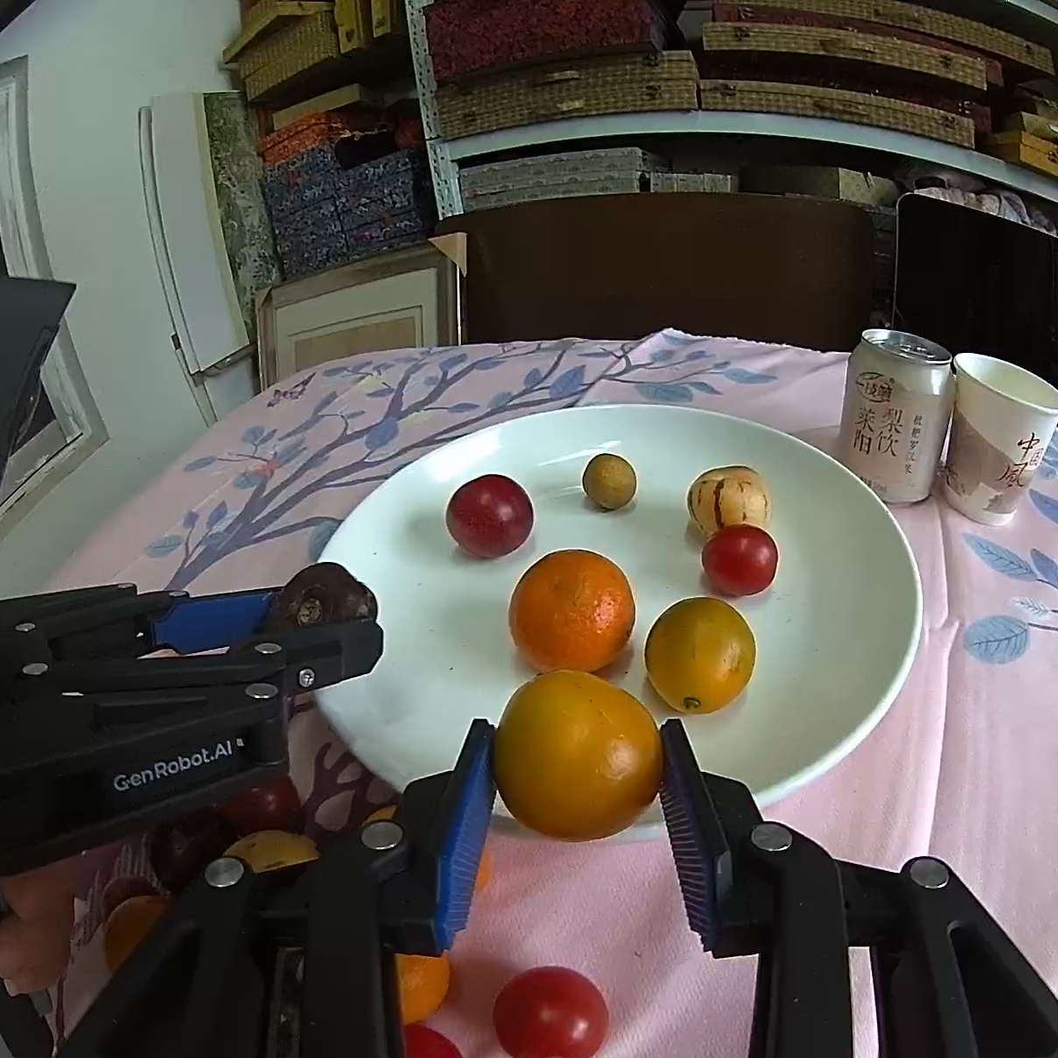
Query: To crop away whatever lies beyond the orange located at (572, 604), on the side opposite the paper cup, which edge of the image would you trim, right or left?
Result: left
Query: Looking through the camera, which side of the yellow round fruit located at (699, 651) does the paper cup not sit on, left or right?
Result: left
